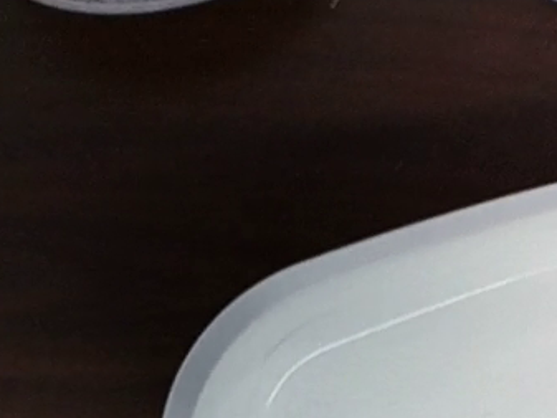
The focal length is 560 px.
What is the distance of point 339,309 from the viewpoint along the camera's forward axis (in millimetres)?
225

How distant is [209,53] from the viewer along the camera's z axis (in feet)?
0.845

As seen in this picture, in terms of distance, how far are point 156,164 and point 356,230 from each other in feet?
0.305

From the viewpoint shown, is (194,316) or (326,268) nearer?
(326,268)

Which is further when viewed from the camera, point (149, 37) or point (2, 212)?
point (149, 37)

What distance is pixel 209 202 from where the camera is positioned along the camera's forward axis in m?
0.241

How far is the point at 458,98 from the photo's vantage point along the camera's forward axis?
0.258 meters

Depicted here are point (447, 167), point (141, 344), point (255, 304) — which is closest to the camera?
point (255, 304)

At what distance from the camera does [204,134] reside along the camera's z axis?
0.248 meters

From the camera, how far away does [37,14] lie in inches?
10.26

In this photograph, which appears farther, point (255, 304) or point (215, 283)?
point (215, 283)

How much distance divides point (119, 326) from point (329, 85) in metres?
0.143

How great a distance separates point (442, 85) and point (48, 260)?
200 millimetres

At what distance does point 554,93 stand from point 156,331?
0.228 metres

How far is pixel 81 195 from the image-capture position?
23.9 centimetres

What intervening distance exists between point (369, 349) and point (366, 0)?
0.171 meters

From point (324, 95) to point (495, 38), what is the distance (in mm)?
98

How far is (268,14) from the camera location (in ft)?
0.866

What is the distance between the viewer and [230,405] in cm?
20.7

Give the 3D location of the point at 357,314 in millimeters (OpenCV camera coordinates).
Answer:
(33, 44, 226)

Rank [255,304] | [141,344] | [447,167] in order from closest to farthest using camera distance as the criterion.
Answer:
[255,304]
[141,344]
[447,167]

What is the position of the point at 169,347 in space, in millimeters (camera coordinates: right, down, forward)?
(-46, 57, 225)

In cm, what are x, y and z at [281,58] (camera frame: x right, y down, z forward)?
(0.1, -7.1, 25.8)
